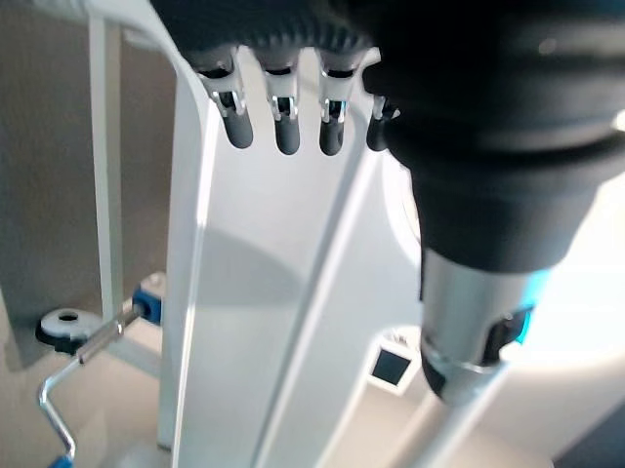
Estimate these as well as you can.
Who's farther from the camera here, the spot at pixel (x=266, y=175) or the spot at pixel (x=285, y=34)? Use a full sentence. -> When the spot at pixel (x=266, y=175) and the spot at pixel (x=285, y=34) are compared by camera distance, the farther is the spot at pixel (x=266, y=175).
what is distance between the spot at pixel (x=264, y=286) and the spot at pixel (x=266, y=175)
Use a full sentence. -> Measured in 3D, the distance from the spot at pixel (x=264, y=286) to the spot at pixel (x=266, y=175) is 3.7 in.
So how far away from us is the spot at pixel (x=348, y=379) in this picture? Use a full sentence. -> Seen from the camera, the spot at pixel (x=348, y=379) lies at a depth of 10.5 in.
I need to know: is the spot at pixel (x=245, y=303) nearer the camera than the spot at pixel (x=276, y=181) is? -> no
Estimate how far from the lens the spot at pixel (x=290, y=365) is. Use a full sentence. -> The distance from the camera to the spot at pixel (x=290, y=365) comes out to 11.1 in.
